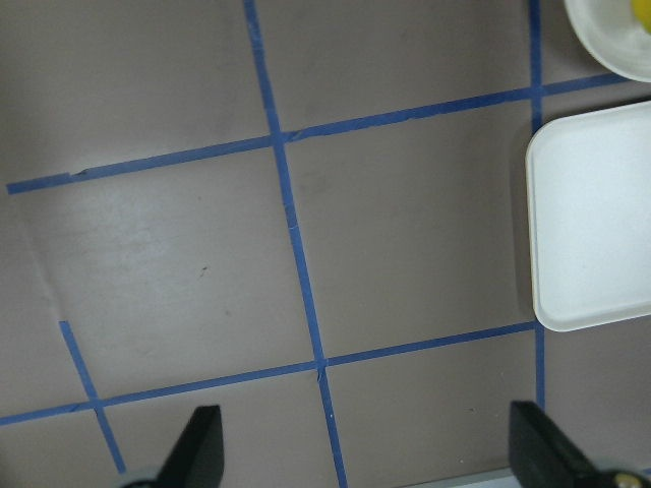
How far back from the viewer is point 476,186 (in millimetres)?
448

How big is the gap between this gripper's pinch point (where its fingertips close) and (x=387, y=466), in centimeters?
44.6

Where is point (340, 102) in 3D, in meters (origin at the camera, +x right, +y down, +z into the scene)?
(0.011, -0.125, 0.417)

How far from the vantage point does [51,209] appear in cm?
43.5

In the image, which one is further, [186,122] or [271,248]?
[271,248]

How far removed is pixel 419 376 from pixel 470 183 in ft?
0.71

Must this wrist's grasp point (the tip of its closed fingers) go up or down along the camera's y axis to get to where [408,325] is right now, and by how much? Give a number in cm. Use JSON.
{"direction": "down", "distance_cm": 2.8}

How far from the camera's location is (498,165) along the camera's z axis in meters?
0.44

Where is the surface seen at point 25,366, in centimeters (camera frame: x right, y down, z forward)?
(-31.1, 12.7, 48.6)

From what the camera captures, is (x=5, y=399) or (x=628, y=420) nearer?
(x=5, y=399)

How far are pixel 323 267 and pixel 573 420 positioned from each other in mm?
348

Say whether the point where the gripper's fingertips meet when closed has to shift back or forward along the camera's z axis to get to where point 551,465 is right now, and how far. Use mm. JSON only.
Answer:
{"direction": "back", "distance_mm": 43}

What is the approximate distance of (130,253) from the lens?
453 millimetres

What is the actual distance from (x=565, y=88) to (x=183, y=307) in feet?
1.36

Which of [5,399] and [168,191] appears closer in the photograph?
[168,191]

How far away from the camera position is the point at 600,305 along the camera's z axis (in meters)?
0.49

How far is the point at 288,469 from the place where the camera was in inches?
21.55

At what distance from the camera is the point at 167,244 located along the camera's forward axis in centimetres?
45.1

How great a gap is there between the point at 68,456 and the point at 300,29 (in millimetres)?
513

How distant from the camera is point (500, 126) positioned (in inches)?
16.95

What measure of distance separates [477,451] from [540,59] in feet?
1.41

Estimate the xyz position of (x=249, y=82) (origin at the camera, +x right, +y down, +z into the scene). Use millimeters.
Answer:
(-67, -139, 408)

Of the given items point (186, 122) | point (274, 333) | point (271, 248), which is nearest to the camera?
point (186, 122)

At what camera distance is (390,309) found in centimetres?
48.6

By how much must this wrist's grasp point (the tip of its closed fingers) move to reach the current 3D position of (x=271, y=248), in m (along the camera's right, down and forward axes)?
(-0.066, -0.053, 0.298)

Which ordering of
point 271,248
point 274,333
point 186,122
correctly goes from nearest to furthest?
point 186,122
point 271,248
point 274,333

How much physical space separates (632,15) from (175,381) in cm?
55.2
